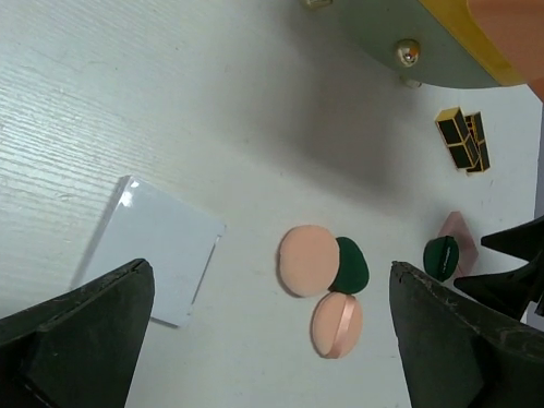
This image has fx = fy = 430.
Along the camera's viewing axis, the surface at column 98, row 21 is 10.4 inches out.
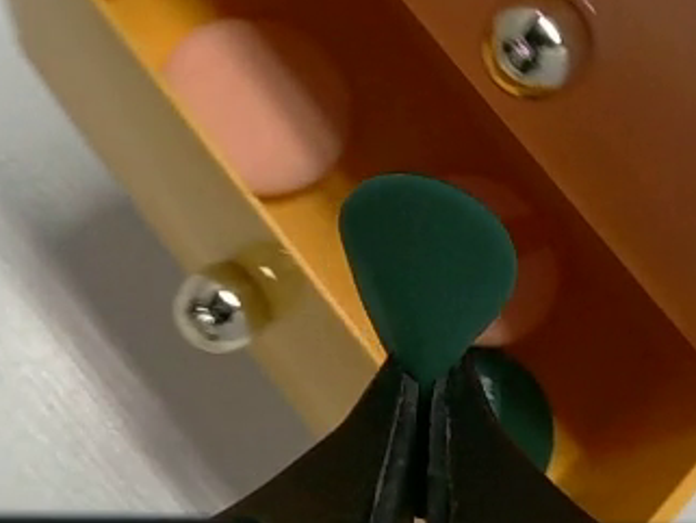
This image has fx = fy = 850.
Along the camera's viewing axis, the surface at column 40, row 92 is 14.4 inches out.
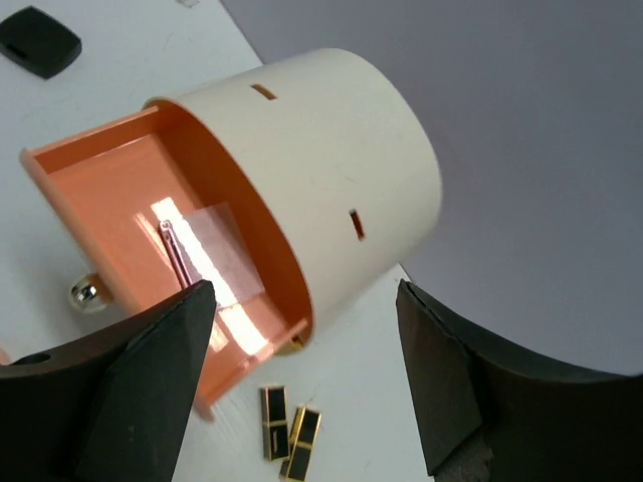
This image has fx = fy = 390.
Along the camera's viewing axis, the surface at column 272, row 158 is 9.7 inches out.
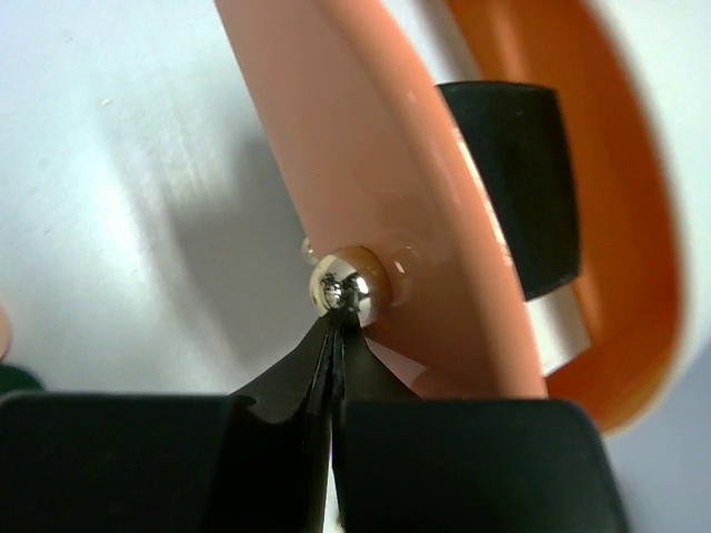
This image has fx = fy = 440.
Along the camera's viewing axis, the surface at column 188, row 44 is 11.9 inches out.
